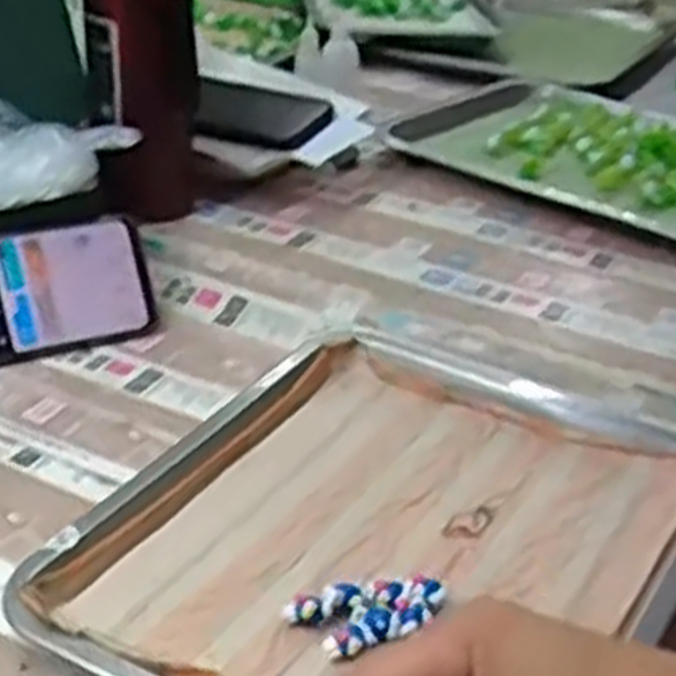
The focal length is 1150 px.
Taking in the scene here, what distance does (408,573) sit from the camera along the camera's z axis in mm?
546

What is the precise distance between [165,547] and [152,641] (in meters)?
0.065

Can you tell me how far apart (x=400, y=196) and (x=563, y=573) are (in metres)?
0.366

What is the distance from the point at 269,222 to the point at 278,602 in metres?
0.342

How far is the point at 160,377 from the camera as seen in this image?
26.87 inches

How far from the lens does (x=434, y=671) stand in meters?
0.345

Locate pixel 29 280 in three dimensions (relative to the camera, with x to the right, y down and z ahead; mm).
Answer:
(-185, -34, 690)

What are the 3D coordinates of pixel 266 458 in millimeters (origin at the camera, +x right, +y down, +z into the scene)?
(-39, 66, 621)

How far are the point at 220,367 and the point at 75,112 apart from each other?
0.275 meters

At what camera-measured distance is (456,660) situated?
0.344 m

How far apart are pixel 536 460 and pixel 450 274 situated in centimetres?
17.6

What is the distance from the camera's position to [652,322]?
70.3 cm

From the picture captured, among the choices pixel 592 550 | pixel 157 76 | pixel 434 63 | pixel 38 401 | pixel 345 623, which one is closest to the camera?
pixel 345 623

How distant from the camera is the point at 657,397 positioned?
0.644m

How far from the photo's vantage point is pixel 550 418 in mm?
646

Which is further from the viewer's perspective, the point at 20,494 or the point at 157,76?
the point at 157,76

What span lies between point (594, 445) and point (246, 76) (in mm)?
408

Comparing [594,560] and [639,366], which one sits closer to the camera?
[594,560]

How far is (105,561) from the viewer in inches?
20.99

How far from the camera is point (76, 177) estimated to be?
2.288ft

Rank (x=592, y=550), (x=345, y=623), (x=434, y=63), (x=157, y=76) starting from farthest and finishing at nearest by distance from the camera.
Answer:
(x=434, y=63)
(x=157, y=76)
(x=592, y=550)
(x=345, y=623)

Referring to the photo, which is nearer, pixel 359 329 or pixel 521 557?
pixel 521 557

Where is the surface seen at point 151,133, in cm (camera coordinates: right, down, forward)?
(-12.1, -13.2, 75.3)
